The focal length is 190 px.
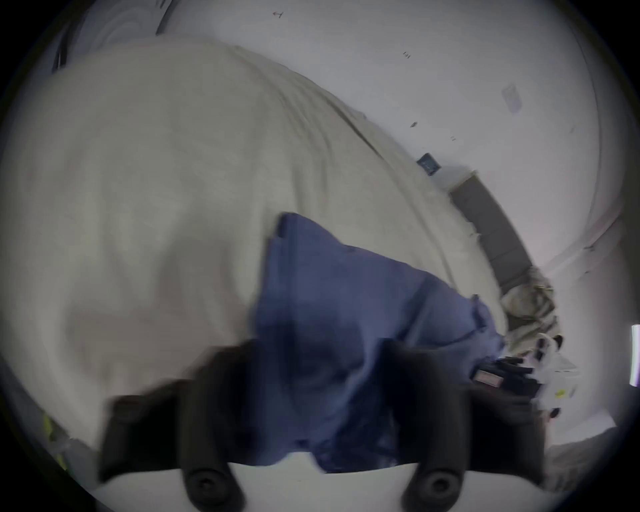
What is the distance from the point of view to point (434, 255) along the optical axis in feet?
0.988

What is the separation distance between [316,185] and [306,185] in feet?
0.046

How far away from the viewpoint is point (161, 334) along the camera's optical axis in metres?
0.071

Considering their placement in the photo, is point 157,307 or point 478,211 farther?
point 478,211

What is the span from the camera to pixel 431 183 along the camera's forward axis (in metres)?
0.662

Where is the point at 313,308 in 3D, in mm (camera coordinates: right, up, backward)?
(-5, -34, -121)

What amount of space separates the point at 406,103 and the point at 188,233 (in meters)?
1.217

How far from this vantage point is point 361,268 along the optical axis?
6.38 inches

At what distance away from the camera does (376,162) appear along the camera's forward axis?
343 millimetres

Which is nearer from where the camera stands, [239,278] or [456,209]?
[239,278]

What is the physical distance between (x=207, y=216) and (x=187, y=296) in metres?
0.055

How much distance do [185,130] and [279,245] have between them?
0.494 feet

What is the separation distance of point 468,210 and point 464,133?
1.736 feet

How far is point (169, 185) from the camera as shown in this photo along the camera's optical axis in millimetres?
102

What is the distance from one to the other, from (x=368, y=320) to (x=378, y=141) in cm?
51.8

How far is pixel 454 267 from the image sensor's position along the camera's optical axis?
0.351m

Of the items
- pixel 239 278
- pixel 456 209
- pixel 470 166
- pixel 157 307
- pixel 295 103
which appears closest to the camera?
pixel 157 307

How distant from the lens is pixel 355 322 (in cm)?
13.2

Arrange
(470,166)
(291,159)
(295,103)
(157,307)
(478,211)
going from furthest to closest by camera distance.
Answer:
(470,166), (478,211), (295,103), (291,159), (157,307)

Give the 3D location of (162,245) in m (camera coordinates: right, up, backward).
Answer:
(-0.094, 0.006, -0.087)

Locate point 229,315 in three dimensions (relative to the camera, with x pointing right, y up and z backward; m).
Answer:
(-0.051, -0.033, -0.096)

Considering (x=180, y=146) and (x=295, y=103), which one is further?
(x=295, y=103)

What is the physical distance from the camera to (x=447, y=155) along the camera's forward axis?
1001 millimetres
